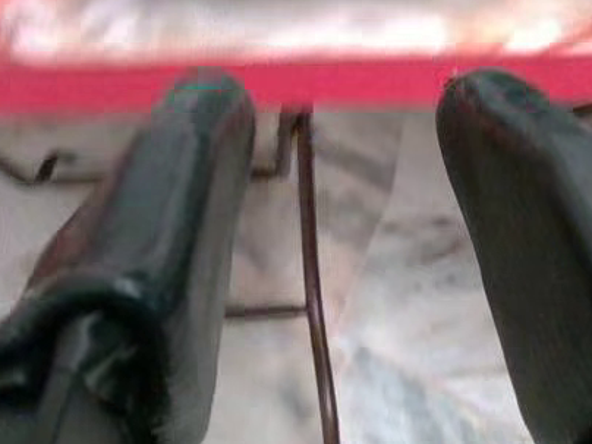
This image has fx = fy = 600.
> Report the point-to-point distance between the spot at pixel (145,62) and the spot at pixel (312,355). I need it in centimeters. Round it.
About 76 centimeters apart.
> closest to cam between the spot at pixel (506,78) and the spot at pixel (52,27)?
The closer one is the spot at pixel (506,78).
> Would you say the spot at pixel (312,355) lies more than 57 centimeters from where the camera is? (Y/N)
Y
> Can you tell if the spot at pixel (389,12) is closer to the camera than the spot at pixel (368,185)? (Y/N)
Y
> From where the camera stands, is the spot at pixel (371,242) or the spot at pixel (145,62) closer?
Should be the spot at pixel (145,62).
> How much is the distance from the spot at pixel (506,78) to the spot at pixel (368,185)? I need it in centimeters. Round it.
It's about 105 centimeters.
